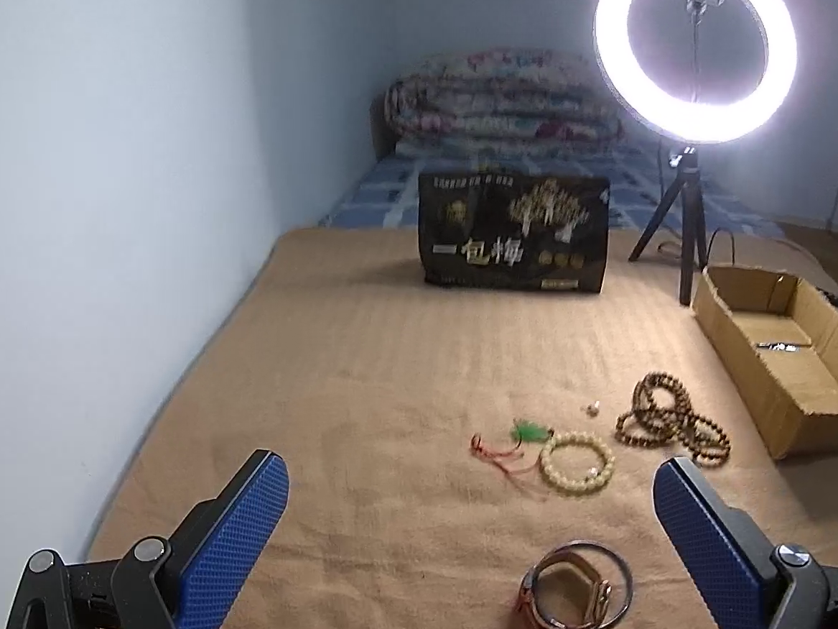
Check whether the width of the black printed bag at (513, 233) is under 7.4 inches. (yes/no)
yes

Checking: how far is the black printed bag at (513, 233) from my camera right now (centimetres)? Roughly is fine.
roughly 53 centimetres

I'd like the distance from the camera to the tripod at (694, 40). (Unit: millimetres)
roughly 397 millimetres

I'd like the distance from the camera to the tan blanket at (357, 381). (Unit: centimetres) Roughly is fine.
roughly 42 centimetres

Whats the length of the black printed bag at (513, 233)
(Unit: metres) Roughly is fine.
roughly 0.24 metres

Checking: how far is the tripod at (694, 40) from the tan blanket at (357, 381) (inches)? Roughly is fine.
roughly 22 inches

